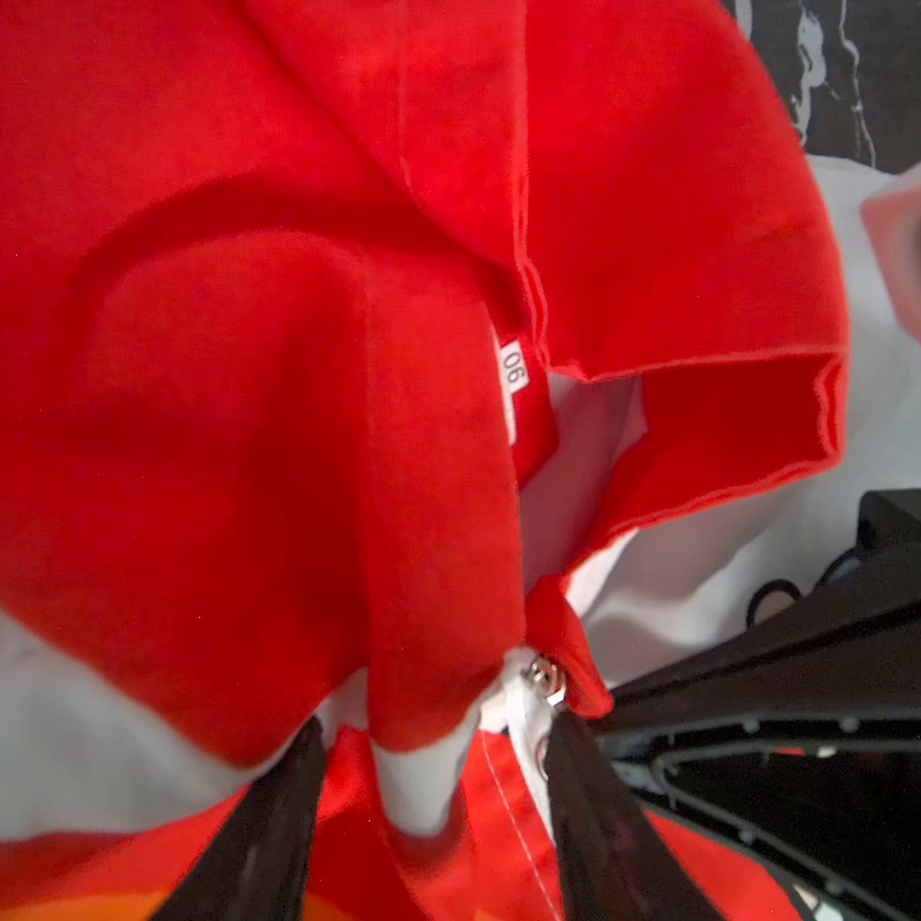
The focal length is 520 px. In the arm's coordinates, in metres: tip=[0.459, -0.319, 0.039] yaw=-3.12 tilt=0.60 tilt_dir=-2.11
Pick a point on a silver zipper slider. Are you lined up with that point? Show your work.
Silver zipper slider: at (546, 678)
Going straight down, the gripper lands at: (445, 742)
Offset right in the picture ≈ 0.015 m
Offset up in the picture ≈ 0.013 m
Picture right, in the arm's axes = (cos(yaw), sin(yaw)) = (cos(-3.12), sin(-3.12)) = (-1.000, -0.022)
Picture up, in the arm's axes = (-sin(yaw), cos(yaw)) = (0.022, -1.000)
Move = offset right × picture right + offset up × picture up = 0.015 × (-1.000, -0.022) + 0.013 × (0.022, -1.000) = (-0.015, -0.013) m
New position = tip + move = (0.459, -0.319) + (-0.015, -0.013) = (0.444, -0.332) m
Distance to move = √((-0.015)² + (-0.013)²) = 0.01985 m
Lined up (within 0.02 m)? 0.01985 < 0.02, so yes
